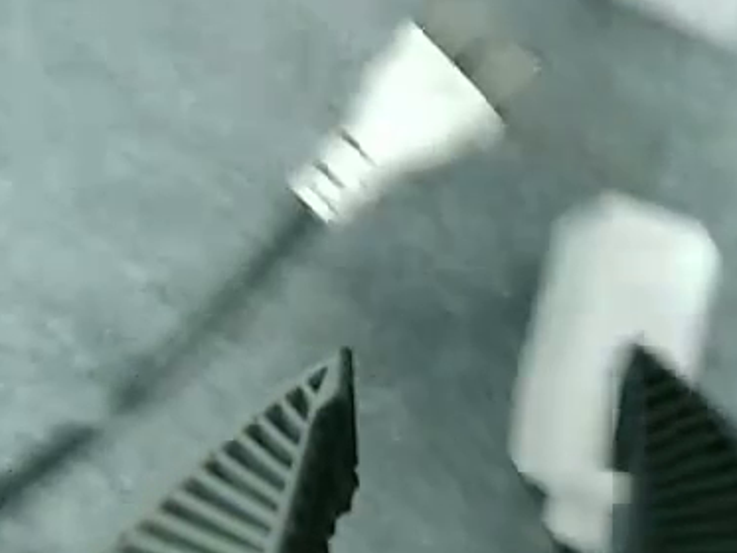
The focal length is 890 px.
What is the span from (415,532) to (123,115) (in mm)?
98

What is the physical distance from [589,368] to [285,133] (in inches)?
2.95

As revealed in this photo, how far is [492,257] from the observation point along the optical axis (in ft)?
0.579

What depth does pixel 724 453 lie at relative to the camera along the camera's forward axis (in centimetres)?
9.8

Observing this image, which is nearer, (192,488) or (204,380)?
(192,488)

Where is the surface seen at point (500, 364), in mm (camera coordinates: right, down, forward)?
(26, 17, 174)

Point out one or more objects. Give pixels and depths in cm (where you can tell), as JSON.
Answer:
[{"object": "loose two-prong plug", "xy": [404, 111], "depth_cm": 16.7}, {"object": "white outlet socket", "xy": [613, 338]}]

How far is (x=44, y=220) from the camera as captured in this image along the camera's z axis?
17.7 cm

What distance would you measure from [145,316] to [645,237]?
0.313 feet

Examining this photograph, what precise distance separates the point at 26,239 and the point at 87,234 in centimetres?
1.1

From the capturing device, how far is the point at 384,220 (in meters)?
0.177

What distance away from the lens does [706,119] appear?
0.589 ft

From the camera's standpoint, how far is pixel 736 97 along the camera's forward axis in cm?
18.0

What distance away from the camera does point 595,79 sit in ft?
0.592

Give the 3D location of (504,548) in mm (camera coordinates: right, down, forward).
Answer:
(26, 51, 170)

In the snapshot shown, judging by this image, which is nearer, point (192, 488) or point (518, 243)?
point (192, 488)

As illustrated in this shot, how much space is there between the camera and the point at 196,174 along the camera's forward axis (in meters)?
0.178
